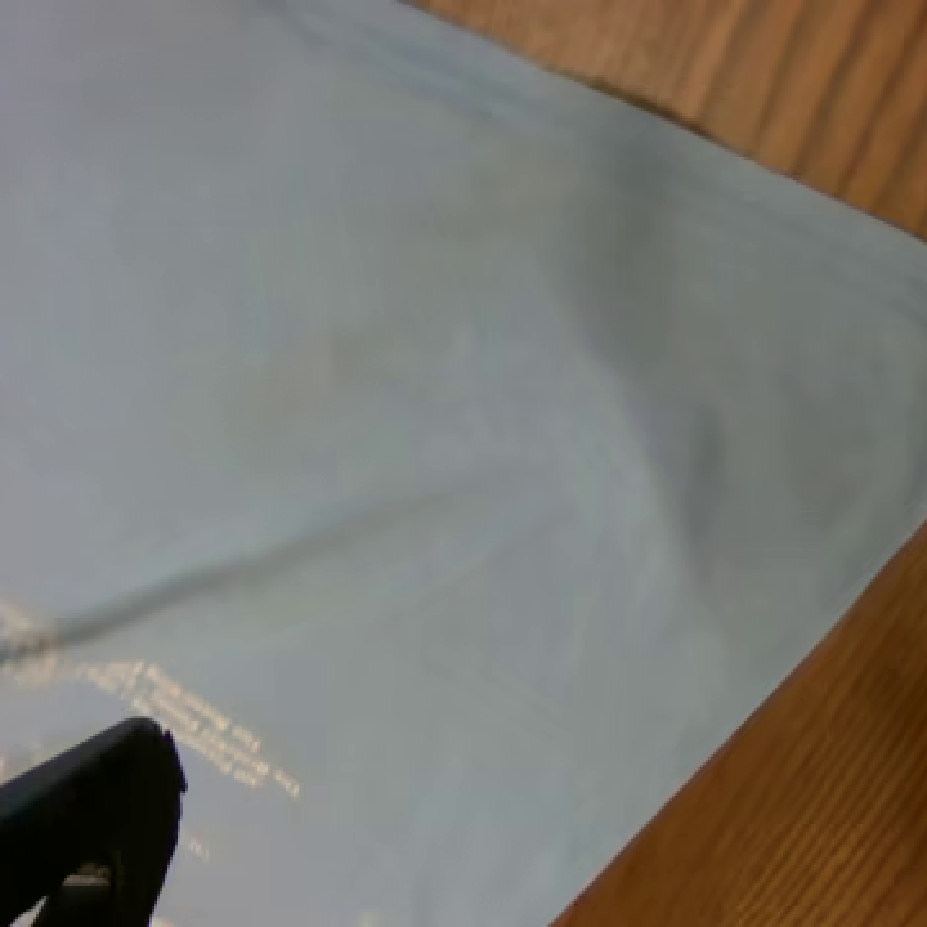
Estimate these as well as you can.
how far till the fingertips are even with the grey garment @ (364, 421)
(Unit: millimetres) 150 millimetres
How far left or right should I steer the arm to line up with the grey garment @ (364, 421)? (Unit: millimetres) 59 millimetres left
